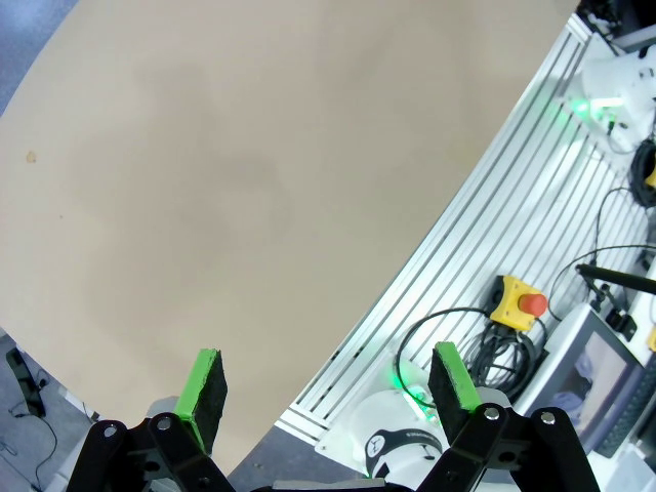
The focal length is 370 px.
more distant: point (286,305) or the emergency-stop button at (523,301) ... The emergency-stop button at (523,301)
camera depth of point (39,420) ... 1304 millimetres
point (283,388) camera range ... 466 millimetres
